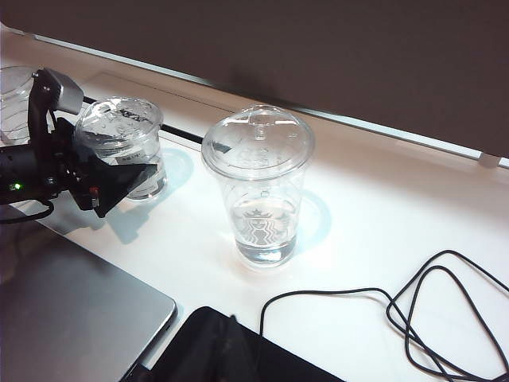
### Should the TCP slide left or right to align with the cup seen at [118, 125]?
Left.

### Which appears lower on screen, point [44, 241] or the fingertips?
The fingertips.

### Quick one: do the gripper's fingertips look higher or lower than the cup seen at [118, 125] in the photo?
Lower.

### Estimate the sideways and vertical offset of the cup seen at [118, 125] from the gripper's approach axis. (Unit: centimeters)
Left: 15.3 cm, down: 6.7 cm.

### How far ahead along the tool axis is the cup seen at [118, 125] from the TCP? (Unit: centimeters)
About 31.4 cm.

